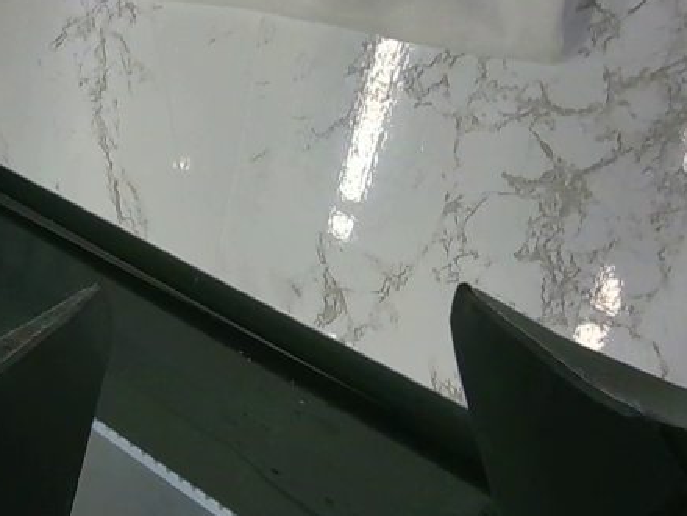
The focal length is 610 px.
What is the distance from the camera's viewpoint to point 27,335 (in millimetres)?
107

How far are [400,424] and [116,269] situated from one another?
19.8cm

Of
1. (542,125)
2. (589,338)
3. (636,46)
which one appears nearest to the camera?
(636,46)

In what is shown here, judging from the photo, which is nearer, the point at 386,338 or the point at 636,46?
the point at 636,46

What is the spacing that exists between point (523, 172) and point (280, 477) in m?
0.23

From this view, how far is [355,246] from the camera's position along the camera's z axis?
11.74 inches

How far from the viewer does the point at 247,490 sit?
1.250 feet

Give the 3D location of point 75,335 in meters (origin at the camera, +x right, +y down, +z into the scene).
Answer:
(-0.055, 0.016, 0.121)

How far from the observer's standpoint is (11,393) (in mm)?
93

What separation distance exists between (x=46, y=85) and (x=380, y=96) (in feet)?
0.71

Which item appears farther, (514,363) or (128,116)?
(128,116)

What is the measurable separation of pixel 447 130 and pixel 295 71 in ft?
0.25

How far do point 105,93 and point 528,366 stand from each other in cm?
30.2

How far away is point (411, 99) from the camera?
26.3cm

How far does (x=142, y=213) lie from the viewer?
13.79 inches

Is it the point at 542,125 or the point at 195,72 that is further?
the point at 195,72

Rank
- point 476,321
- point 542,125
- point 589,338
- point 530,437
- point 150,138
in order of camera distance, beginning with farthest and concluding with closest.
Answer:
point 150,138
point 589,338
point 542,125
point 476,321
point 530,437

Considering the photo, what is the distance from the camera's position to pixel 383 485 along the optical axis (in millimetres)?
337

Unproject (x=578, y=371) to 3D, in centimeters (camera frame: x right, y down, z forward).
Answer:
(3.5, 1.7, 9.7)

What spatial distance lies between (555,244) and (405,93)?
3.50 inches

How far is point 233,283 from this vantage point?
33.8 centimetres

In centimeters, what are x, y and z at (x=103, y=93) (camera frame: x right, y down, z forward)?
(-13.7, -9.4, 33.3)

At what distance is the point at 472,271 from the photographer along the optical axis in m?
0.28
